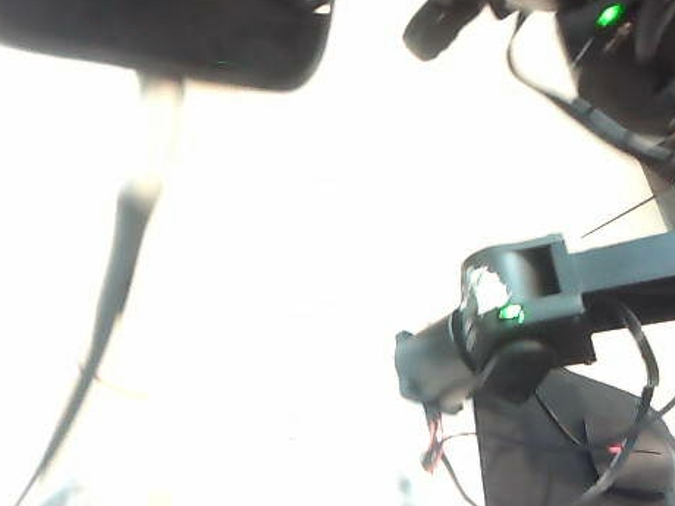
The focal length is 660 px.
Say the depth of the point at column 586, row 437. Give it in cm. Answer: 60.6 cm
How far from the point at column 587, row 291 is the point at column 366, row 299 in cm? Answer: 17.7 cm
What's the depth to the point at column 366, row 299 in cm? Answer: 52.5 cm
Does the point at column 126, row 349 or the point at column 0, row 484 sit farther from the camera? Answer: the point at column 126, row 349
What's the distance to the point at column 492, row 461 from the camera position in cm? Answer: 51.6 cm
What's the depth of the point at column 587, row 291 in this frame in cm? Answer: 39.8 cm
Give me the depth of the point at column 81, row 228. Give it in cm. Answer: 38.4 cm
